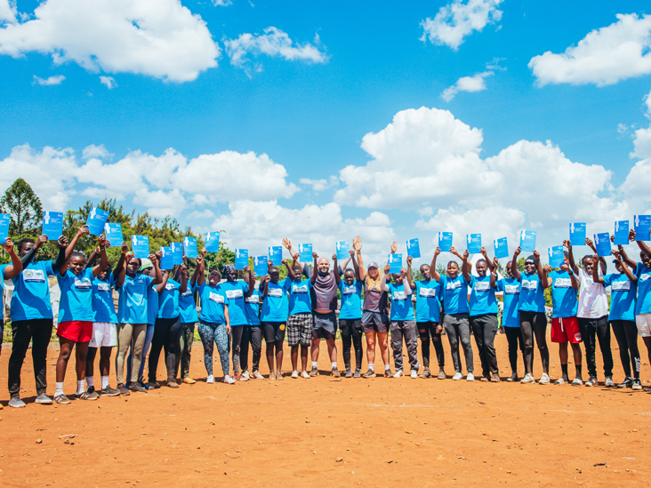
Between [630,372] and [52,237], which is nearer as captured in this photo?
[52,237]

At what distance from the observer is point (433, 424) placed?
561cm

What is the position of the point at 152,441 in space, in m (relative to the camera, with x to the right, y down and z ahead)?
(-1.66, 1.91, 5.14)

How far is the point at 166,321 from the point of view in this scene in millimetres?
8674

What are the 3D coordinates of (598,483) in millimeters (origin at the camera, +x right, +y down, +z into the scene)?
(2053, 1804, 3743)

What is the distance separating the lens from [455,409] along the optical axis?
253 inches

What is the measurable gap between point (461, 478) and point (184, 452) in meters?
2.45

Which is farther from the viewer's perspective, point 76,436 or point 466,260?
point 466,260

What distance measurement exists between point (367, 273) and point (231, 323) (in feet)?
8.88

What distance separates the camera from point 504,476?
3975 millimetres

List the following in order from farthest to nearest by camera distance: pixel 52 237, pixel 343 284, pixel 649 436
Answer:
1. pixel 343 284
2. pixel 52 237
3. pixel 649 436

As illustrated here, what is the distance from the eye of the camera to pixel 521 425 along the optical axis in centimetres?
552

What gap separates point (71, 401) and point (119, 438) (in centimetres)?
239

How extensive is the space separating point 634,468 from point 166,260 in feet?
23.1

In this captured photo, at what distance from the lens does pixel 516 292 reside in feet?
29.1

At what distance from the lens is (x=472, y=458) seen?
14.6 ft

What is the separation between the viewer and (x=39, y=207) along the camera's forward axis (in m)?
51.4

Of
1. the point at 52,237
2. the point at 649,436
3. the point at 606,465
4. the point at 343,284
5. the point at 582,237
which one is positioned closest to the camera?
the point at 606,465

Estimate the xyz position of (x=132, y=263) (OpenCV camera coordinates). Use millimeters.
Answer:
(-2941, 303, 8198)

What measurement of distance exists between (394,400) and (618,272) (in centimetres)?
422

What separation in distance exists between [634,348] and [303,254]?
576 cm

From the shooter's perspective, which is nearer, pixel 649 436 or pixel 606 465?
pixel 606 465

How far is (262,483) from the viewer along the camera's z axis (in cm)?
394
